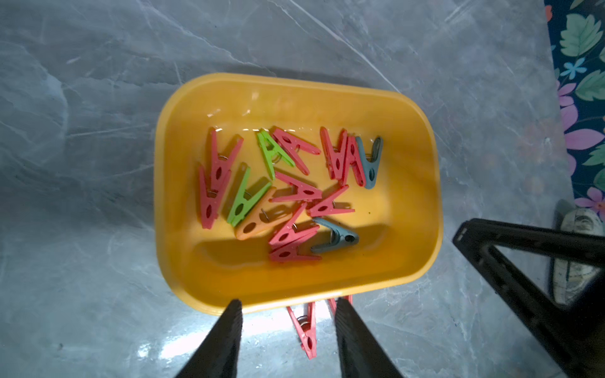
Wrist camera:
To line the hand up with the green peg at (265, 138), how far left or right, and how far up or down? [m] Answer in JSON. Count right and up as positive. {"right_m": -0.028, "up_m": 0.033}
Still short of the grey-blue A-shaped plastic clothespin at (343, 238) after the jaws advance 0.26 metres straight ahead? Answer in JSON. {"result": false}
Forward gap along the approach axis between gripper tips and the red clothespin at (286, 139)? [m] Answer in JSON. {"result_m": 0.163}
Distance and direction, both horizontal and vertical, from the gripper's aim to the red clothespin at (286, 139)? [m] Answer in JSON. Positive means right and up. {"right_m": -0.007, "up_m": 0.031}
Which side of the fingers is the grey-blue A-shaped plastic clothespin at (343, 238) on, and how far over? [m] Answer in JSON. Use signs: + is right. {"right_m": 0.055}
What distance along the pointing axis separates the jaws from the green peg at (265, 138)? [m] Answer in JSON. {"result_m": 0.159}
